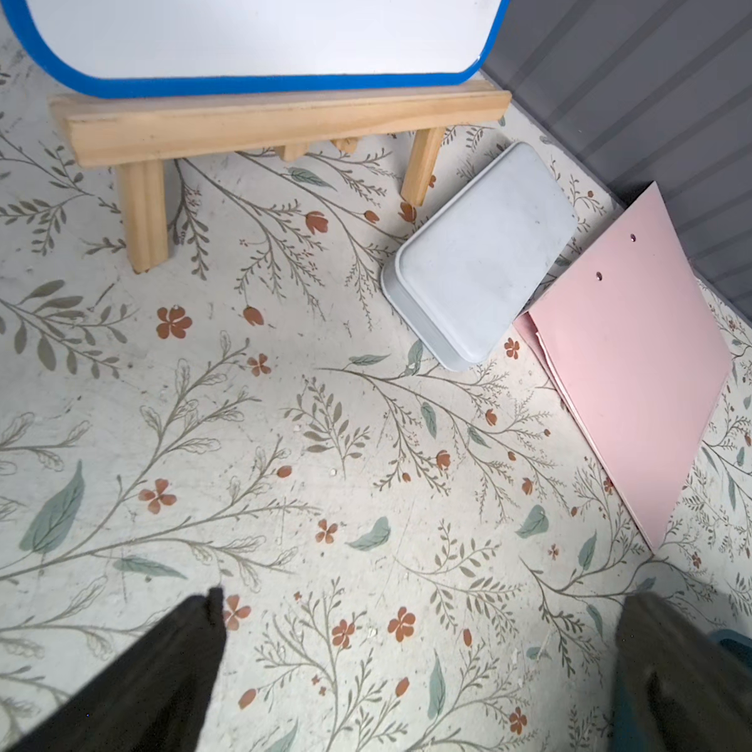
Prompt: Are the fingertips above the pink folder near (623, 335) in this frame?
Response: no

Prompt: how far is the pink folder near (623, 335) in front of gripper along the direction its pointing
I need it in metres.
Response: 0.310 metres

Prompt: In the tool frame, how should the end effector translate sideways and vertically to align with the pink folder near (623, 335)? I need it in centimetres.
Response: 19.8 centimetres right, 6.0 centimetres down

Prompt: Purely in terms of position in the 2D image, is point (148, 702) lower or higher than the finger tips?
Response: lower

